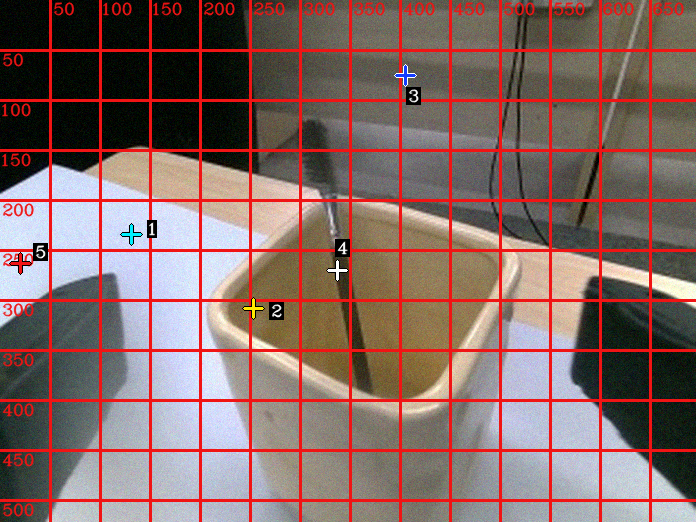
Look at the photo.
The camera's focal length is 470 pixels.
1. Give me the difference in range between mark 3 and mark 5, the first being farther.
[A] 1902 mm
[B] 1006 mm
B
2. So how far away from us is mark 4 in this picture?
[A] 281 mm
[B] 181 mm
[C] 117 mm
B
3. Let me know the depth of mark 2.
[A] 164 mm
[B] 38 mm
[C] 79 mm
A
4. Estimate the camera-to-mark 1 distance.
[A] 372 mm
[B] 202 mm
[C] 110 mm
A
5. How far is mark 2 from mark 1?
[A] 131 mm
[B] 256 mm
B
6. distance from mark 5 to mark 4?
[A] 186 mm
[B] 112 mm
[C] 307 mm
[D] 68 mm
C
